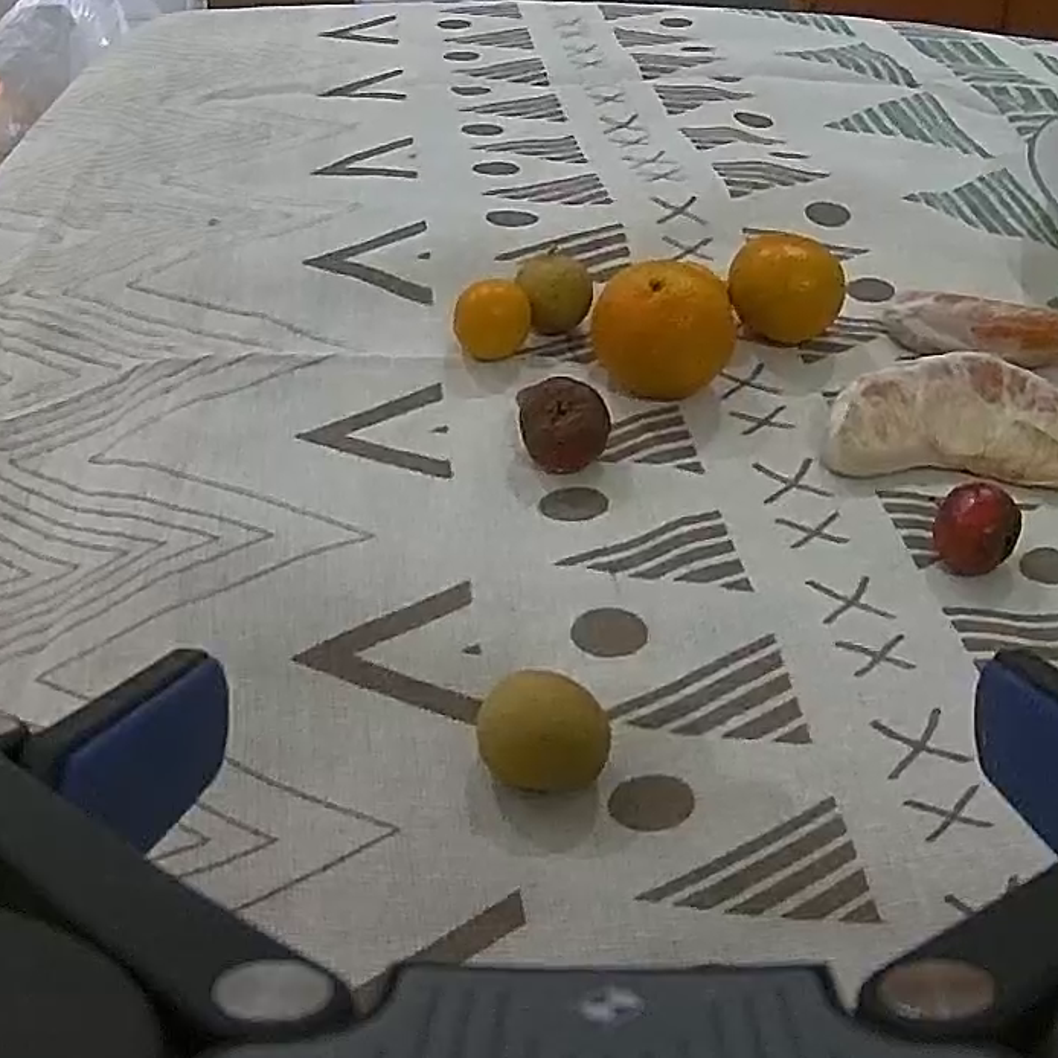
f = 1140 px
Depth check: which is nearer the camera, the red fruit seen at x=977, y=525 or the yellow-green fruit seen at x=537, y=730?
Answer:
yellow-green fruit
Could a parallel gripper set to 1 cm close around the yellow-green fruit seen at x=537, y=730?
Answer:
No.
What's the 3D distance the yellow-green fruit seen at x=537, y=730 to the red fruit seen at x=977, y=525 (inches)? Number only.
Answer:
5.1
